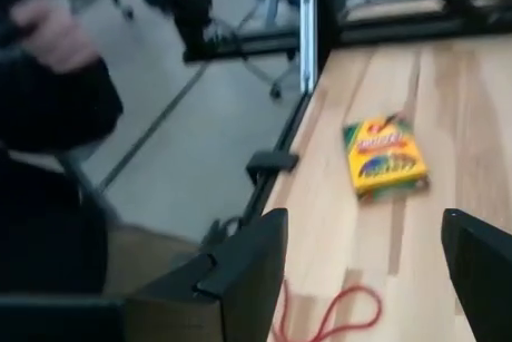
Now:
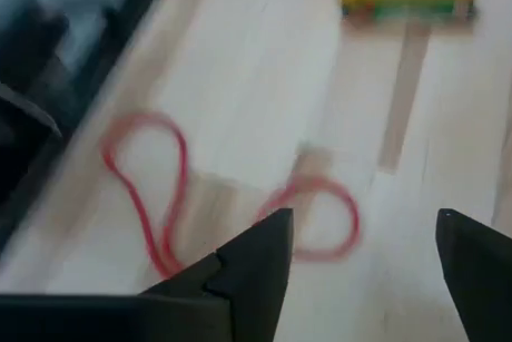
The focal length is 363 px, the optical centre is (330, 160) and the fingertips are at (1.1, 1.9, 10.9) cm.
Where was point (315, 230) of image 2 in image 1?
[357, 314]
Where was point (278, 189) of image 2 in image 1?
[336, 296]
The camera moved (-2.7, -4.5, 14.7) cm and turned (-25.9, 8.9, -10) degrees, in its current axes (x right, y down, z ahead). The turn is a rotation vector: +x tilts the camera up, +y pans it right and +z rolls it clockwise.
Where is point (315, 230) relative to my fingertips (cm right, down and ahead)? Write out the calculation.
Match in image 1: (357, 314)
Lens distortion: small
With the camera's turn undone = (357, 314) rotated by (25.9, -8.9, 10) degrees = (289, 140)
Disparity in y = 140 - 230 = -90 px
Pixels from centre = 140 - 160 = -20 px
Depth = (focal length * move down - pixels from centre * move ahead) / disparity = (363 * (-4.5) - (-20) * 14.7) / (-90) = (-1633.5 - (-294)) / (-90) = -1339.5 / (-90) = 14.9 cm
Right of the camera = (x - centre x) * depth / focal length = (315 - 330) * 14.9 / 363 = -0.6 cm
Down from the camera = (y - centre y) * depth / focal length = (230 - 160) * 14.9 / 363 = 2.9 cm
From the fingertips = (right, down, depth) - fingertips = (-0.6, 2.9, 14.9) - (1.1, 1.9, 10.9) = (-1.7, 1.0, 4.0) cm
Would the fingertips close on that exact spot? no
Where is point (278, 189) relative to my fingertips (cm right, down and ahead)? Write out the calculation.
Match in image 1: (336, 296)
Lens distortion: small
With the camera's turn undone = (336, 296) rotated by (25.9, -8.9, 10) degrees = (271, 121)
Disparity in y = 121 - 189 = -68 px
Pixels from centre = 121 - 160 = -39 px
Depth = (focal length * move down - pixels from centre * move ahead) / disparity = (363 * (-4.5) - (-39) * 14.7) / (-68) = (-1633.5 - (-573.3)) / (-68) = -1060.2 / (-68) = 15.6 cm
Right of the camera = (x - centre x) * depth / focal length = (278 - 330) * 15.6 / 363 = -2.2 cm
Down from the camera = (y - centre y) * depth / focal length = (189 - 160) * 15.6 / 363 = 1.2 cm
From the fingertips = (right, down, depth) - fingertips = (-2.2, 1.2, 15.6) - (1.1, 1.9, 10.9) = (-3.3, -0.7, 4.7) cm
Would the fingertips close on that exact spot? no
